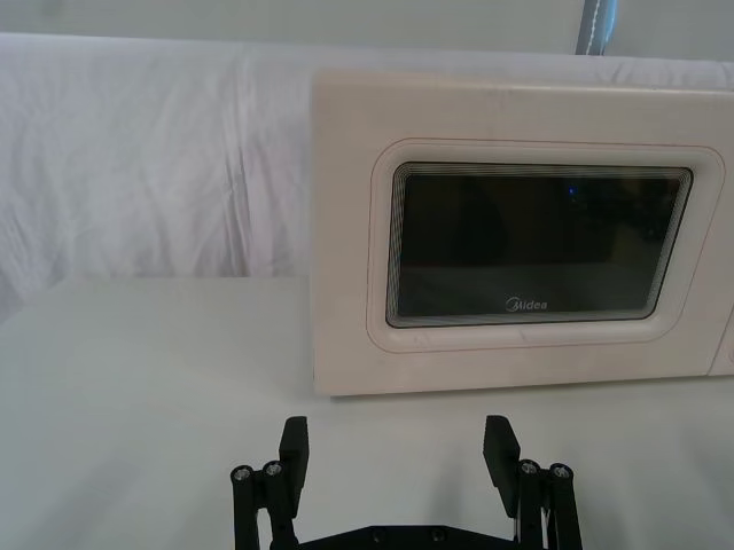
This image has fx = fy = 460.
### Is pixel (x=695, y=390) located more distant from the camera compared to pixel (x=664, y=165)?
yes

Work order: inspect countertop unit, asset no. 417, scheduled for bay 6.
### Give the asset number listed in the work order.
The asset number is 417.

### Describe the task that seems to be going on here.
A gripper with open jaws is facing a closed appliance, perhaps to open it or interact with it, but the exact task isn't clear.

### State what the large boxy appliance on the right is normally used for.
It looks like a microwave oven, which is normally used for heating food.

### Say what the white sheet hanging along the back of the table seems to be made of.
It seems to be made of thin, wrinkled fabric.

